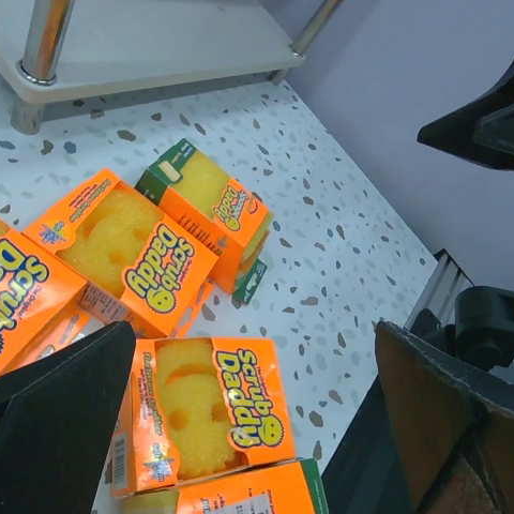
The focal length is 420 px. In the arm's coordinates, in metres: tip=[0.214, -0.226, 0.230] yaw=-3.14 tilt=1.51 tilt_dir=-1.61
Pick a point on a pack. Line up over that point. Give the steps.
Pack: pixel (199, 413)
Going straight down, the gripper lands at: (91, 453)
Gap right in the picture: about 0.063 m
Gap up in the picture: about 0.029 m
Picture right, in the arm's axes = (cos(yaw), sin(yaw)) = (cos(-3.14), sin(-3.14)) = (-1.000, -0.002)
Picture up, in the arm's axes = (-sin(yaw), cos(yaw)) = (0.002, -1.000)
Move = gap right * picture right + gap up * picture up = 0.063 * (-1.000, -0.002) + 0.029 * (0.002, -1.000) = (-0.063, -0.029) m
Target = tip + move = (0.214, -0.226) + (-0.063, -0.029) = (0.151, -0.255) m
Distance to move = sqrt((-0.063)^2 + (-0.029)^2) = 0.069 m
Lined up before the move (within 0.02 m)? 0.069 >= 0.02, so no
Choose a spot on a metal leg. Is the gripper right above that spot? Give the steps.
Metal leg: pixel (42, 44)
Going straight down, the gripper lands at: (91, 453)
Gap right in the picture: about -0.133 m
Gap up in the picture: about 0.262 m
Picture right, in the arm's axes = (cos(yaw), sin(yaw)) = (cos(-3.14), sin(-3.14)) = (-1.000, -0.002)
Picture up, in the arm's axes = (-sin(yaw), cos(yaw)) = (0.002, -1.000)
Move = gap right * picture right + gap up * picture up = -0.133 * (-1.000, -0.002) + 0.262 * (0.002, -1.000) = (0.134, -0.262) m
Target = tip + move = (0.214, -0.226) + (0.134, -0.262) = (0.348, -0.488) m
Distance to move = sqrt(0.134^2 + (-0.262)^2) = 0.294 m
Lined up (within 0.02 m)? 0.294 >= 0.02, so no
